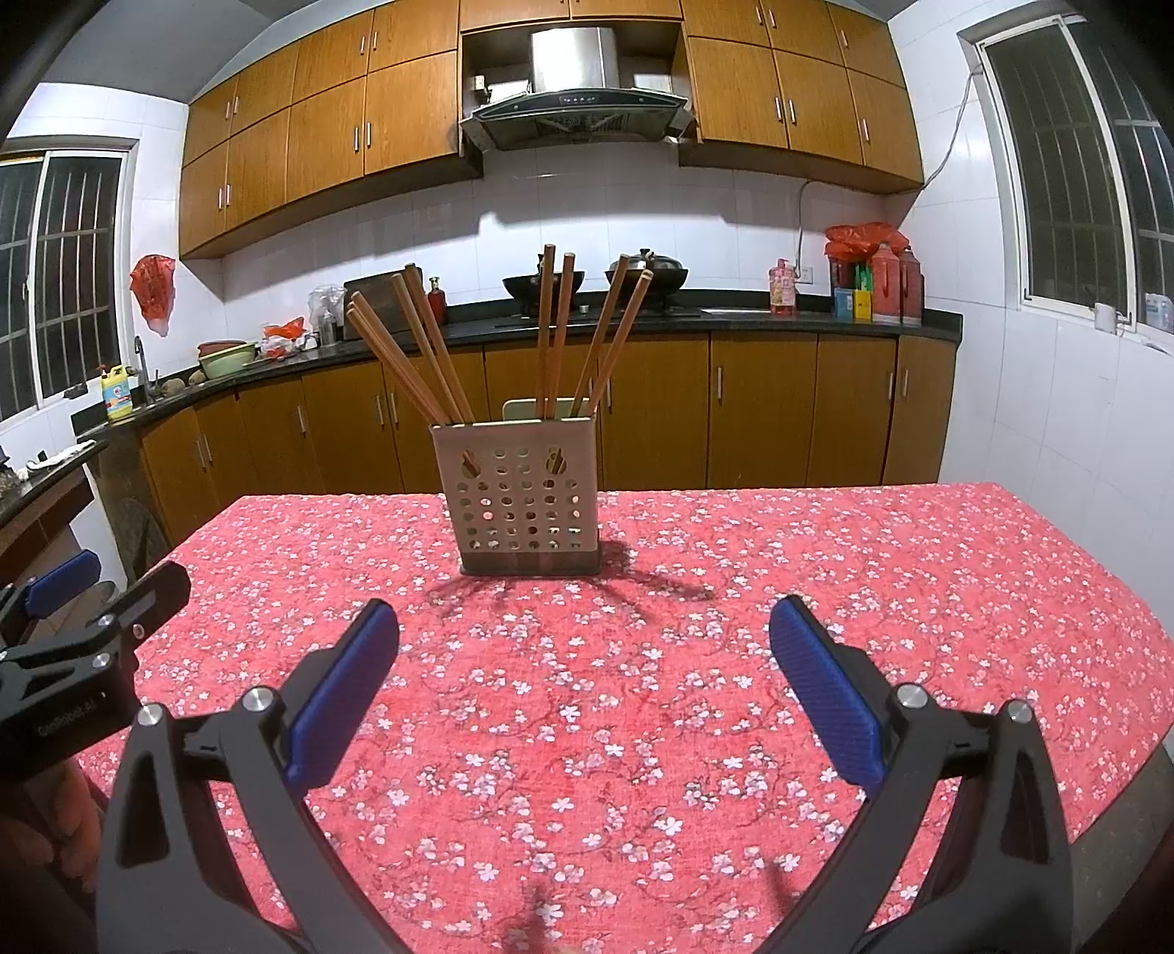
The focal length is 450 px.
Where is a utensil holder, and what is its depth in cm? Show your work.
Location: (519, 481)
Edge pixels: (447, 501), (596, 495)
Apparent size = √((596 - 447)² + (501 - 495)²) = 149 px
True size ≈ 12.5 cm
Distance = focal length · true size / apparent size = 450 · 12.5 / 149 = 37.8 cm
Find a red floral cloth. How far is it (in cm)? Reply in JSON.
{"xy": [593, 766], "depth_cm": 21.3}
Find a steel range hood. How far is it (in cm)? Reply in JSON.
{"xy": [577, 100], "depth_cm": 118.1}
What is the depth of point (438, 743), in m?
0.226
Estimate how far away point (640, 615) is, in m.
0.335
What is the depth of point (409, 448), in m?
1.548
